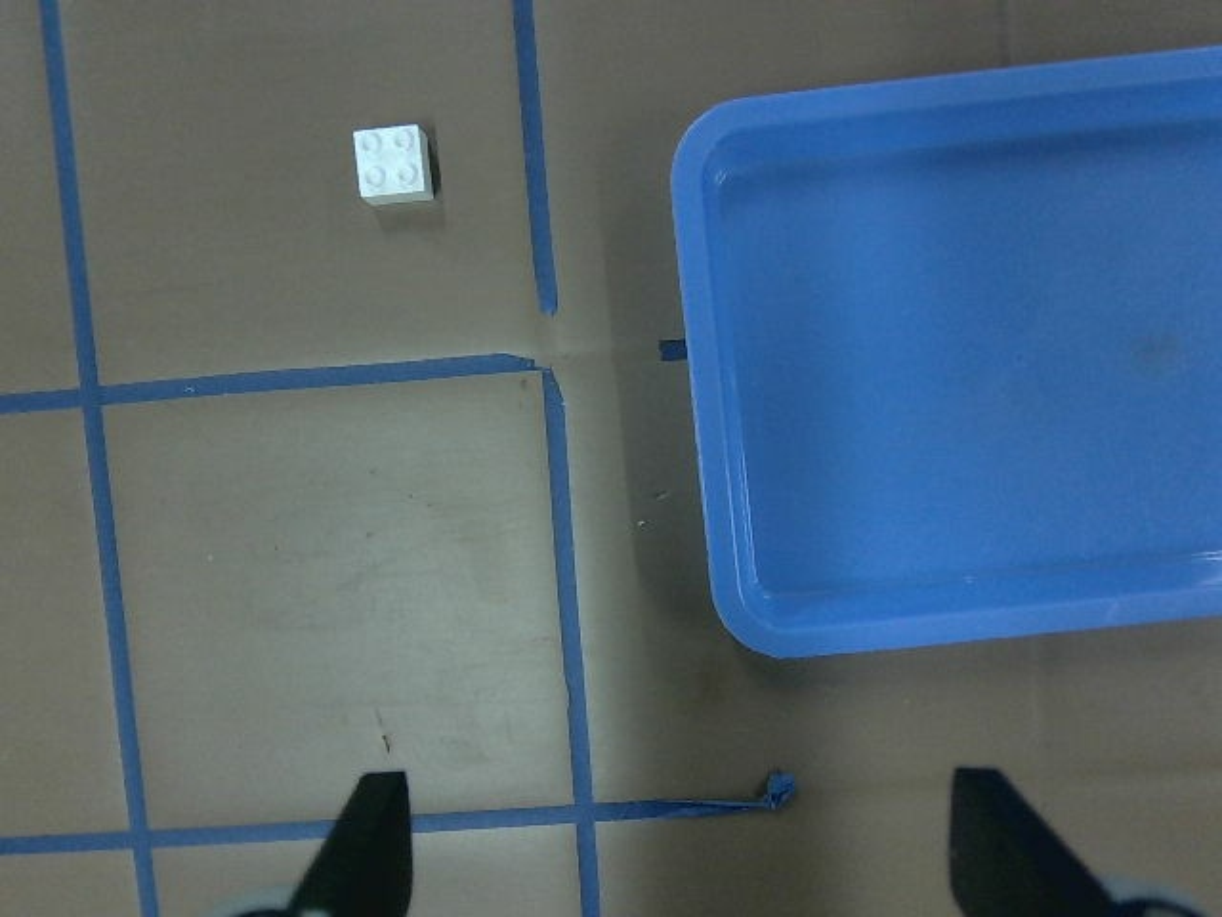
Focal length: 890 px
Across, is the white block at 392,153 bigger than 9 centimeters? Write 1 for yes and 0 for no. 0
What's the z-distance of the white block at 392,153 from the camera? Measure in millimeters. 430 millimeters
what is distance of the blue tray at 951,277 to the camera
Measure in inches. 17.5 inches
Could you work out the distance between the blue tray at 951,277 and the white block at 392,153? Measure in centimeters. 28.3 centimeters
